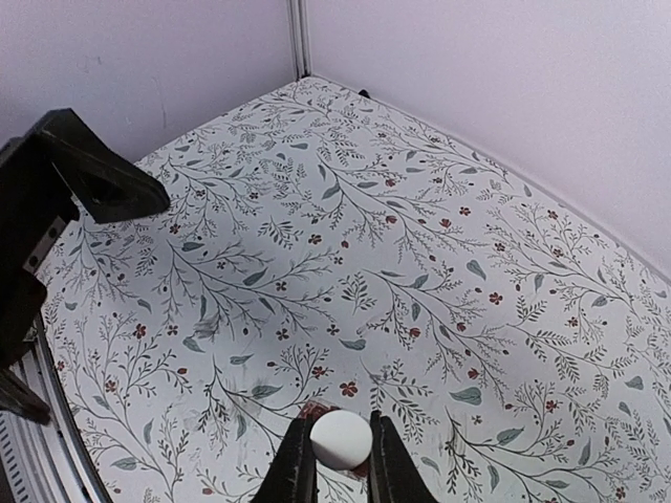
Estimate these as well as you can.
Operator: Where along the depth axis is the spot at pixel (72, 284), counting from the camera?
Robot: 422 mm.
Operator: Is it the white cap at (340, 439) or the spot at pixel (553, 328) that's farther from the camera?
Robot: The spot at pixel (553, 328).
Operator: The spot at pixel (611, 433) — depth?
Robot: 272 mm.
Operator: does the spot at pixel (238, 307) sit closer to the lens than the spot at pixel (477, 113) does
Write 1 for yes and 0 for no.
Robot: 1
Operator: Estimate the true distance between the spot at pixel (553, 328) and the white cap at (340, 439).
Robot: 381 mm.
